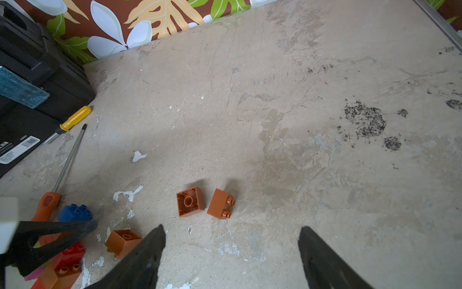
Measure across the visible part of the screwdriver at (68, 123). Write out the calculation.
Physical span ≈ 14.2 cm
Endpoints: (44, 143), (90, 107)
Span in the image = sqrt((90 - 44)^2 + (143 - 107)^2) = 58 px
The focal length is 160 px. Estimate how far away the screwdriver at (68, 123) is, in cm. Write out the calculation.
Depth = focal length * physical span / span in the image = 160 * 14.2 / 58 = 39.2 cm
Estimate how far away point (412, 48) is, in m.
0.262
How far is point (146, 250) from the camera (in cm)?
7.6
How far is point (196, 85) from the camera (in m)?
0.347
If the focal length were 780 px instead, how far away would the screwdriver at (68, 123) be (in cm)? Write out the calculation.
Depth = focal length * physical span / span in the image = 780 * 14.2 / 58 = 191.0 cm
